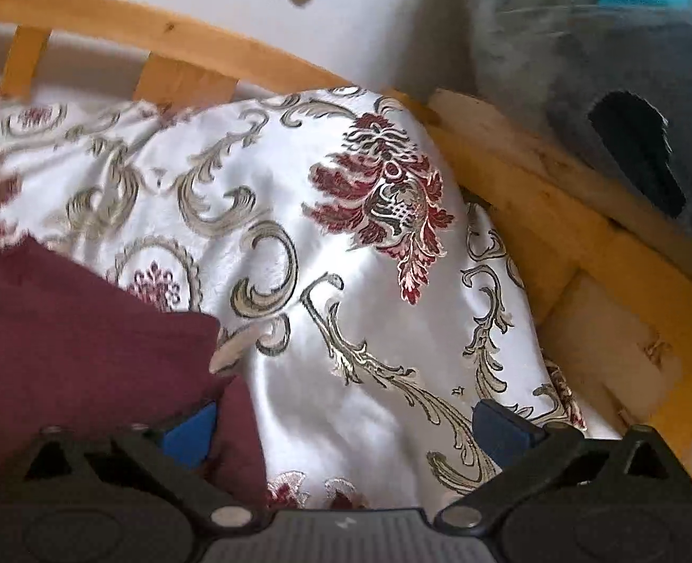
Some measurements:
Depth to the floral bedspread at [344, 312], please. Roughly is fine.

Somewhere near 230 mm.

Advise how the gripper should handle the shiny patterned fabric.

Pinch a loose fold gently and lift slowly so the fabric doesn't snag or tear.

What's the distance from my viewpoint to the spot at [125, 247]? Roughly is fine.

Around 225 mm.

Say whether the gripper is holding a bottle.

No, it isn't.

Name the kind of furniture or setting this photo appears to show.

A wooden-framed bed or couch

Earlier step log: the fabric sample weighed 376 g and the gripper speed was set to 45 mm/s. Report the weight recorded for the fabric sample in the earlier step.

The fabric sample weighed 376 g.

